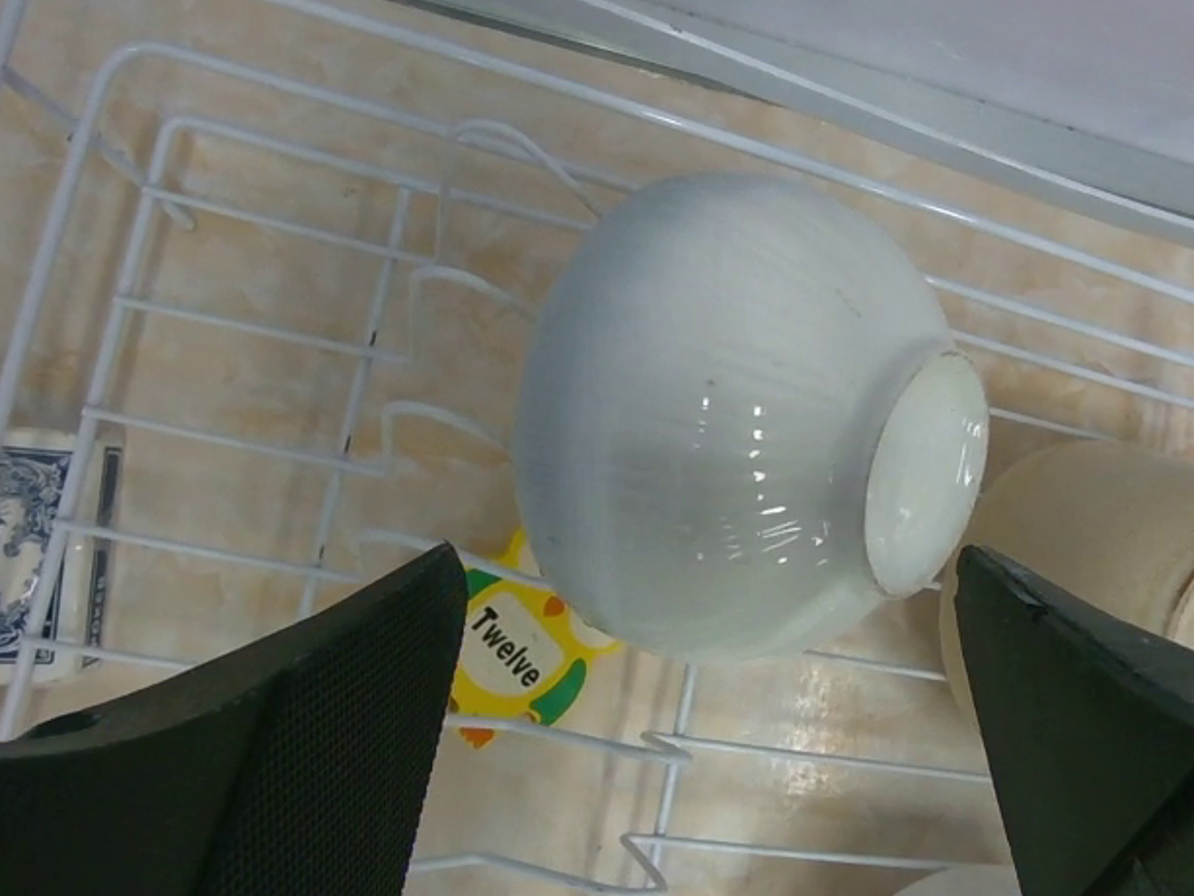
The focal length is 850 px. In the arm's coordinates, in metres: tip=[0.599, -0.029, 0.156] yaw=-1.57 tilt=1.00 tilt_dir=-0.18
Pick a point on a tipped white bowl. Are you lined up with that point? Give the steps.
Tipped white bowl: at (731, 423)
Spot straight below the gripper: (691, 567)
Offset right in the picture ≈ 0.005 m
Offset up in the picture ≈ 0.027 m
Picture right, in the arm's axes = (cos(yaw), sin(yaw)) = (cos(-1.57), sin(-1.57)) = (0.001, -1.000)
Picture up, in the arm's axes = (-sin(yaw), cos(yaw)) = (1.000, 0.001)
Move = offset right × picture right + offset up × picture up = 0.005 × (0.001, -1.000) + 0.027 × (1.000, 0.001) = (0.027, -0.005) m
Target = tip + move = (0.599, -0.029) + (0.027, -0.005) = (0.626, -0.034) m
Length of the move = √(0.027² + (-0.005)²) = 0.027 m
Lined up (within 0.02 m)? 0.027 ≥ 0.02, so no
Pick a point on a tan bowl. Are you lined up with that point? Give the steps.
Tan bowl: at (1140, 540)
Spot straight below the gripper: (691, 567)
Offset right in the picture ≈ 0.136 m
Offset up in the picture ≈ 0.006 m
Picture right, in the arm's axes = (cos(yaw), sin(yaw)) = (cos(-1.57), sin(-1.57)) = (0.001, -1.000)
Picture up, in the arm's axes = (-sin(yaw), cos(yaw)) = (1.000, 0.001)
Move = offset right × picture right + offset up × picture up = 0.136 × (0.001, -1.000) + 0.006 × (1.000, 0.001) = (0.006, -0.136) m
Target = tip + move = (0.599, -0.029) + (0.006, -0.136) = (0.605, -0.165) m
Length of the move = √(0.006² + (-0.136)²) = 0.136 m
Lined up (within 0.02 m)? 0.136 ≥ 0.02, so no
